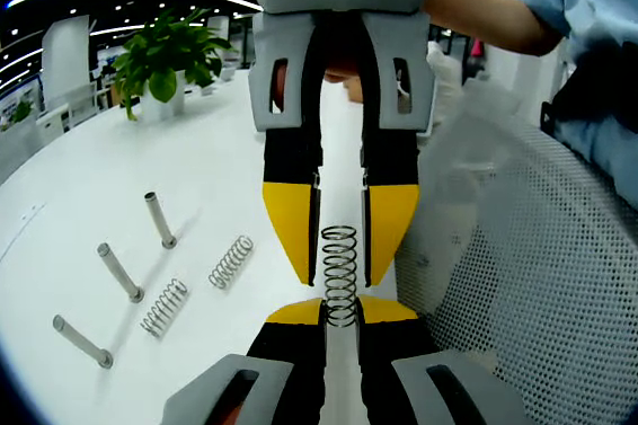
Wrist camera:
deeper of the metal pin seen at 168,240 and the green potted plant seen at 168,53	The green potted plant.
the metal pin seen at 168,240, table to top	2.3 inches.
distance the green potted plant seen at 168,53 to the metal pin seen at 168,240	18.5 inches.
